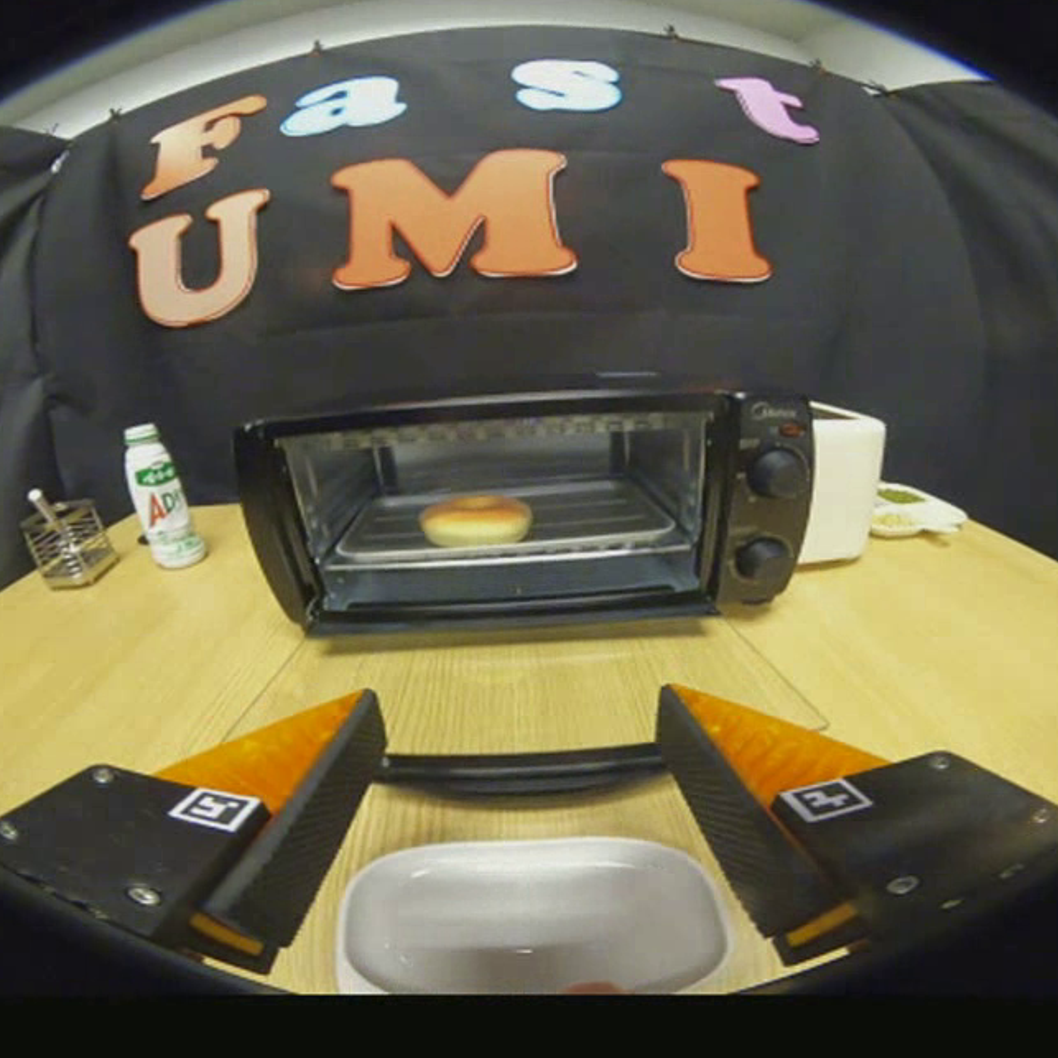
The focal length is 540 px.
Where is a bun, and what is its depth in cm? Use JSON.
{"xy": [471, 519], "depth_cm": 36.5}
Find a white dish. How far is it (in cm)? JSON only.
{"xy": [543, 892], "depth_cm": 16.0}
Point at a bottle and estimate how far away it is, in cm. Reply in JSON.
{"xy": [148, 464], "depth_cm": 47.8}
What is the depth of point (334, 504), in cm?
40.1
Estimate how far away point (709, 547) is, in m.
0.33
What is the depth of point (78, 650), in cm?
35.8
